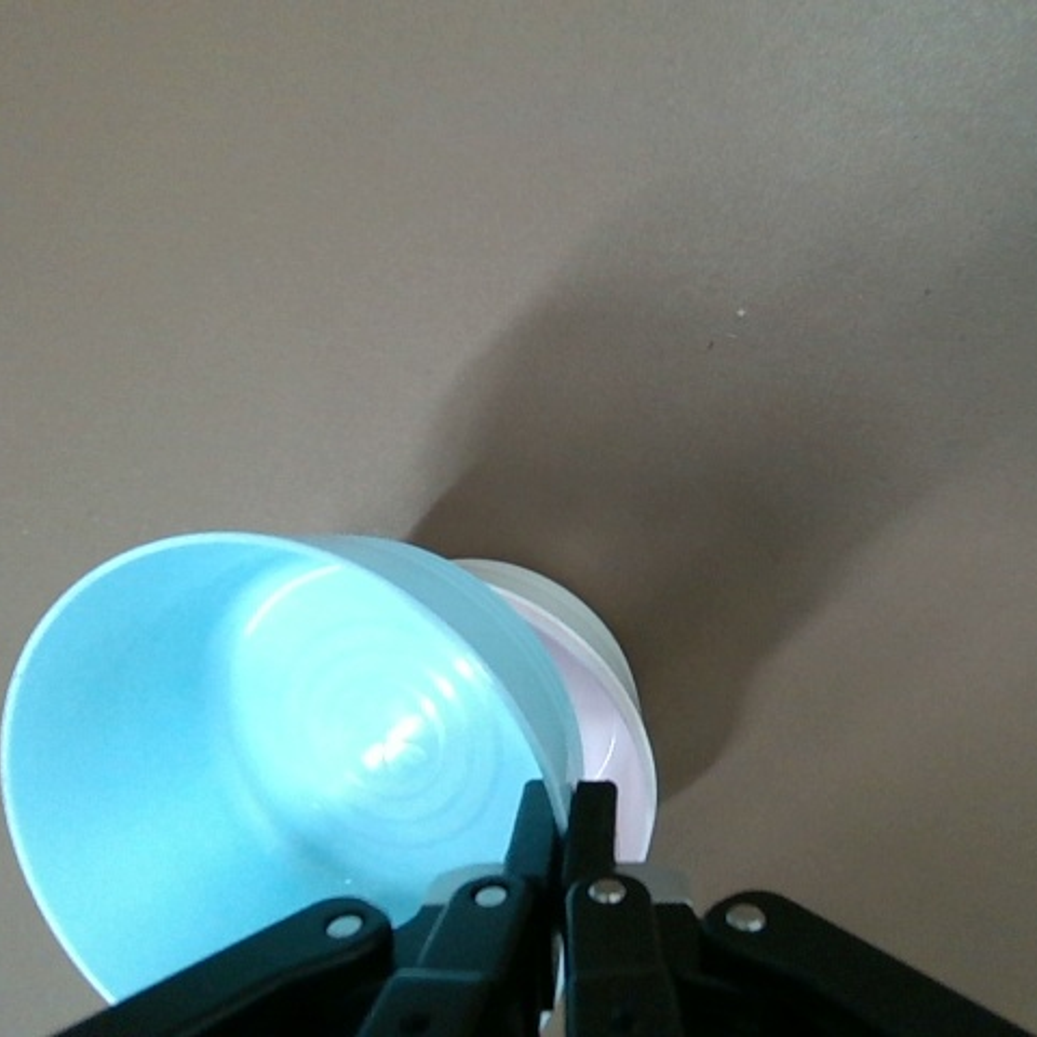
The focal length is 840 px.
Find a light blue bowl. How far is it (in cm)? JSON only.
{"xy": [258, 729], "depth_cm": 19.1}
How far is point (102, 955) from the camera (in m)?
0.16
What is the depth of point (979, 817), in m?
0.25
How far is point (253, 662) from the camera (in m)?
0.19
